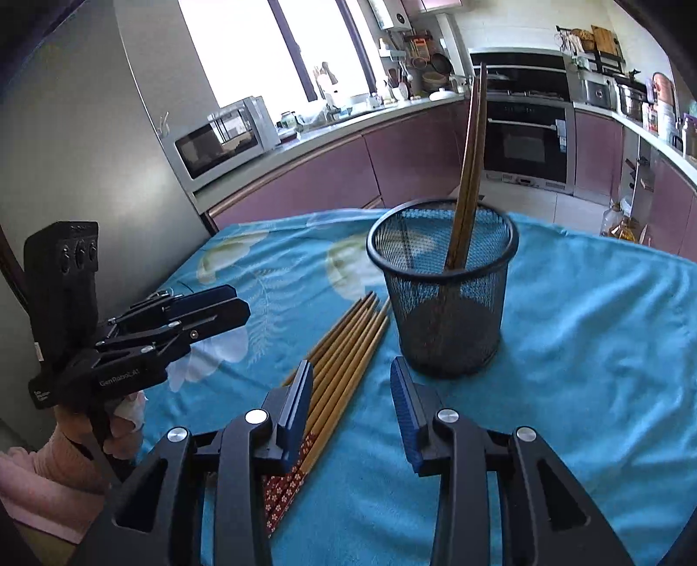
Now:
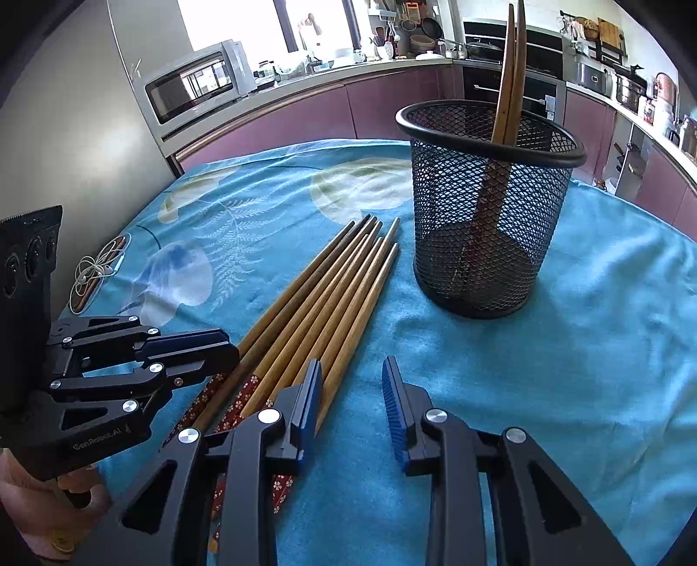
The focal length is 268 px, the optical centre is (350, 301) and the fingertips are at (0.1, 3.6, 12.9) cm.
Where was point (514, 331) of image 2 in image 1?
[475, 388]
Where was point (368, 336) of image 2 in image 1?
[359, 391]
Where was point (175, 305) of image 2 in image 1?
[218, 360]
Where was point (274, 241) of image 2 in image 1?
[296, 313]
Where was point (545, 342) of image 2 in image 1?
[501, 396]
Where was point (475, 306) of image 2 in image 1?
[442, 369]
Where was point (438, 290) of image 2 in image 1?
[412, 358]
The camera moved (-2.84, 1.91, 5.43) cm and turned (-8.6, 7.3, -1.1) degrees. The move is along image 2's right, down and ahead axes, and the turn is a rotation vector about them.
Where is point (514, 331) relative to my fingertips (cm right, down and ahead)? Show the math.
In image 1: (475, 388)
Lens distortion: too large to triangulate
Depth ≈ 12.6 cm
Right of the camera ≈ 9.0 cm
Down from the camera ≈ 1.7 cm
From the fingertips = (right, down, depth) - fingertips = (9.0, 1.7, 12.6) - (0.1, 3.6, 12.9) = (8.9, -1.9, -0.3) cm
Between the fingers? no
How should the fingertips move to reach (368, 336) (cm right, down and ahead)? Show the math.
In image 1: (359, 391)
Lens distortion: small
Corrected for the turn = (359, 391) rotated by (8.6, -7.3, 1.1) degrees = (324, 348)
Shift in x = 324 - 368 = -44 px
Pixels from centre = 324 - 350 = -26 px
Depth = (focal length · move right - pixels from centre · move ahead) / shift = (268 · (-2.84) - (-26) · 5.43) / (-44) = (-761.12 - (-141.18)) / (-44) = -619.94 / (-44) = 14.1 cm
Right of the camera = (x - centre x) · depth / focal length = (368 - 350) · 14.1 / 268 = 0.9 cm
Down from the camera = (y - centre y) · depth / focal length = (336 - 301) · 14.1 / 268 = 1.8 cm
From the fingertips = (right, down, depth) - fingertips = (0.9, 1.8, 14.1) - (0.1, 3.6, 12.9) = (0.8, -1.8, 1.2) cm
Between the fingers? no
